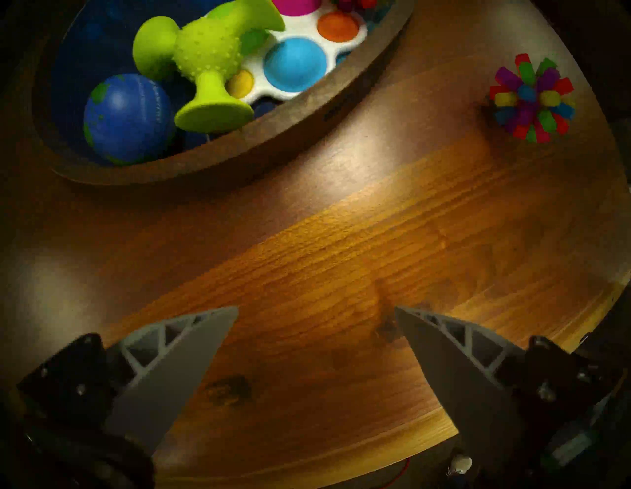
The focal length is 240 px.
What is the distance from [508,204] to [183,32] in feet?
0.932

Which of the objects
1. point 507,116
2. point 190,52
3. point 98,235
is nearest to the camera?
point 190,52

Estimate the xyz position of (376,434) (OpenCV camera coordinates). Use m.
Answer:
(0.059, 0.178, 0.203)

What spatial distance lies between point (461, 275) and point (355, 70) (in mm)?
177

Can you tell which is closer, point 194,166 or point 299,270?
point 194,166

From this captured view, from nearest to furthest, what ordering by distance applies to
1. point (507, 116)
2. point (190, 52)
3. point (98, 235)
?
point (190, 52) < point (507, 116) < point (98, 235)

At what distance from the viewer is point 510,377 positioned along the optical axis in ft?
0.184

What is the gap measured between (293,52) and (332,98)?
63 mm

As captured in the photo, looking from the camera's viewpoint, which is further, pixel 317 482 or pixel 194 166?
pixel 317 482

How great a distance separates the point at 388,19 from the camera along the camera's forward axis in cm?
13.6

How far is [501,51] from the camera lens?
18.2 cm

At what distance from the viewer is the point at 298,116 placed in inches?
5.50

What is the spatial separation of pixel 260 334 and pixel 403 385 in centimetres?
13.3

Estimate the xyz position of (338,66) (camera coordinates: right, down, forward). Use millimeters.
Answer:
(15, -112, 138)

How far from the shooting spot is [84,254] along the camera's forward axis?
0.196m

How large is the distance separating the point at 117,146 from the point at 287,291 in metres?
0.158

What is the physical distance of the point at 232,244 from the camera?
0.195 metres

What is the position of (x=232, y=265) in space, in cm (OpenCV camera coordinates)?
(-6.8, 1.6, 19.5)

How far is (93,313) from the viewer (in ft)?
0.654

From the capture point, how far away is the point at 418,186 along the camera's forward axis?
0.626 feet

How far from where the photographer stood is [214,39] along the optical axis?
126 mm

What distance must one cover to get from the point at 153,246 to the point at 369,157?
198 mm
